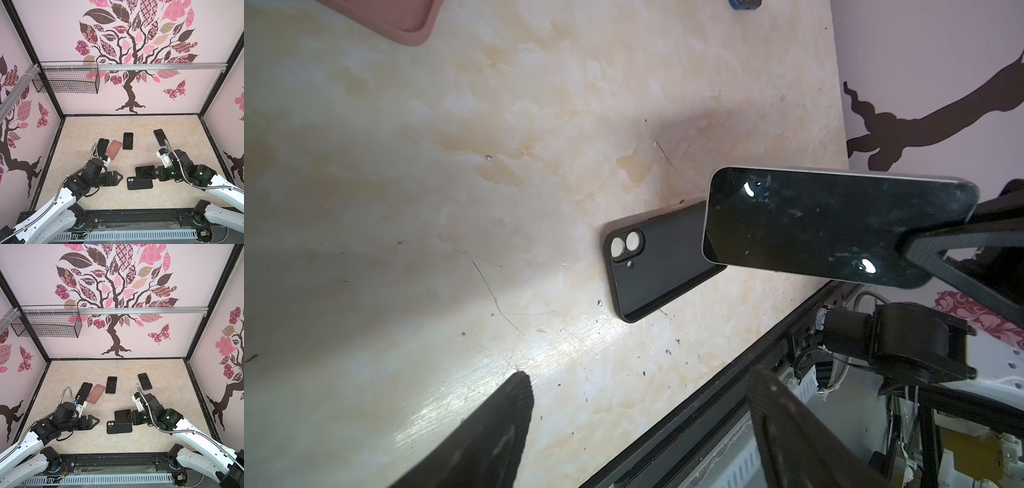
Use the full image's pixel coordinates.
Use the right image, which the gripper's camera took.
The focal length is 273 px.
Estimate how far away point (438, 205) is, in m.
0.159
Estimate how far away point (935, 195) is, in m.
0.156
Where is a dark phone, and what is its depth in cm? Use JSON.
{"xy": [835, 224], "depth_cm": 17.4}
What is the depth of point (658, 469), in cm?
24.3
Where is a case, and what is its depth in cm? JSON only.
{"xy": [661, 271], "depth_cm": 25.5}
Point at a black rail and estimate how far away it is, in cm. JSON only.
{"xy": [708, 406], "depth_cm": 28.7}
